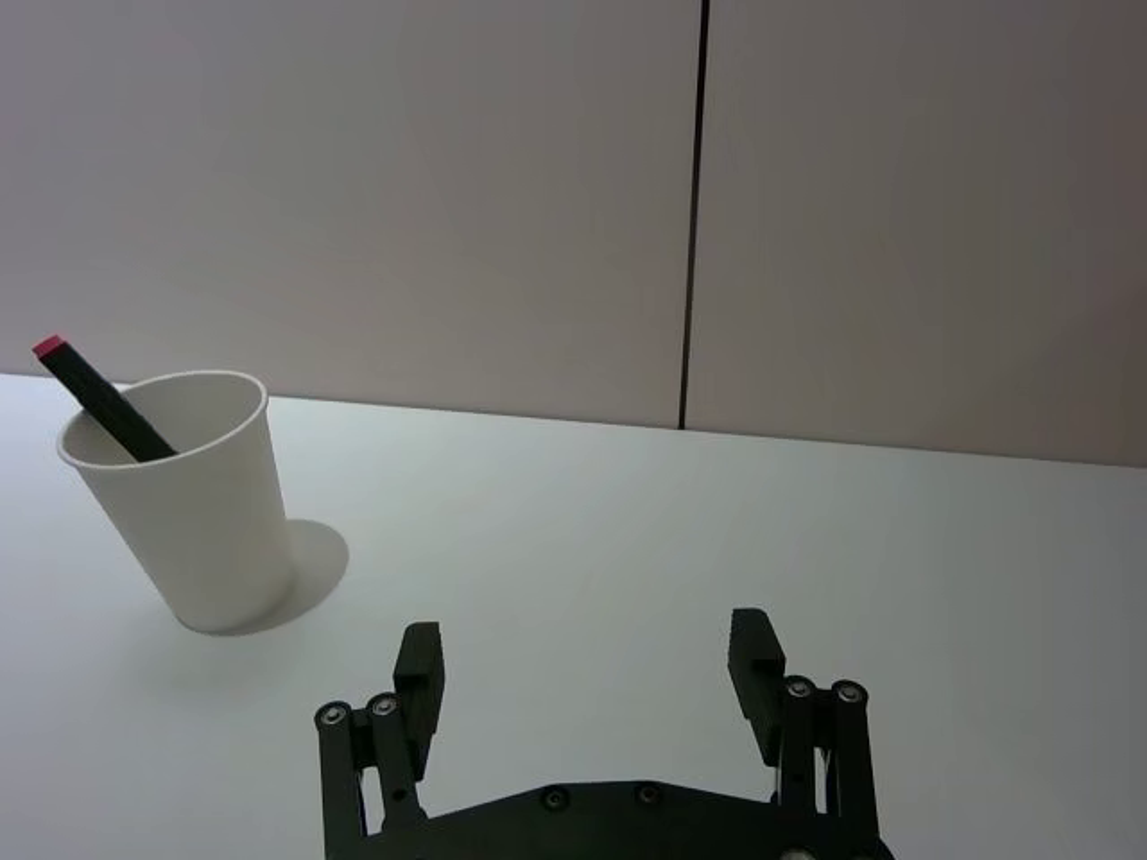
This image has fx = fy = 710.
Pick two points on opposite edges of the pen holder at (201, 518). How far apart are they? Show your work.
Physical span ≈ 13.0 cm
Edges: (135, 385), (286, 593)
Span in the image = √((286 - 135)² + (593 - 385)²) = 257 px
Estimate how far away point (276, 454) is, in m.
0.50
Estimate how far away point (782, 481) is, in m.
0.46
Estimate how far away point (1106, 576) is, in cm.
38.4
